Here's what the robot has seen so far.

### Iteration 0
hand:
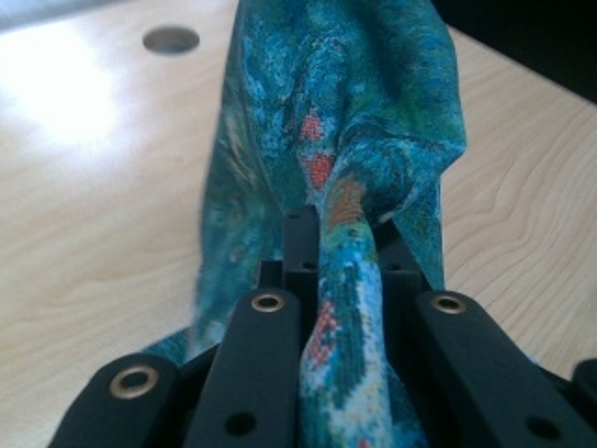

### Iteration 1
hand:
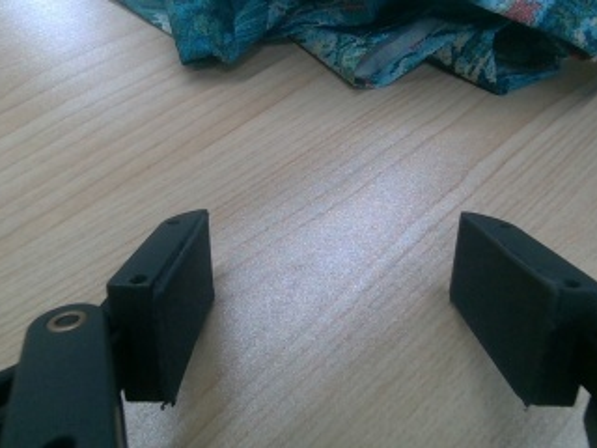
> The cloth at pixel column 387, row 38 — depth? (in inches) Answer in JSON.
{"value_in": 5.8}
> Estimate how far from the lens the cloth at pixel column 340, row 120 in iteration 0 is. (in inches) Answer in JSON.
{"value_in": 4.4}
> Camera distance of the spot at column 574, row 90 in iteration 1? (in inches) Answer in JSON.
{"value_in": 5.9}
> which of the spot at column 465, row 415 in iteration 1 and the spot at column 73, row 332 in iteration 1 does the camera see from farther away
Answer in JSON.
{"value": "spot at column 465, row 415 in iteration 1"}
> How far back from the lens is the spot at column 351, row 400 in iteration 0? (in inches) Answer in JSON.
{"value_in": 2.2}
